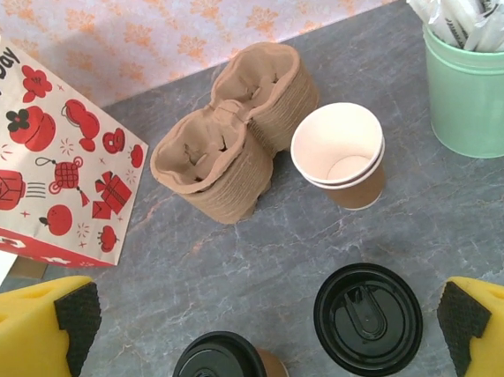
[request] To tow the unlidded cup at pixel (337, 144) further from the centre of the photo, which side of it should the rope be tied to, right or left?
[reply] right
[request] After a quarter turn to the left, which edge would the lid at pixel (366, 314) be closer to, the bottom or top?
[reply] top
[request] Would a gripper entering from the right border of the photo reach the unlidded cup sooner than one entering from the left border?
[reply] yes
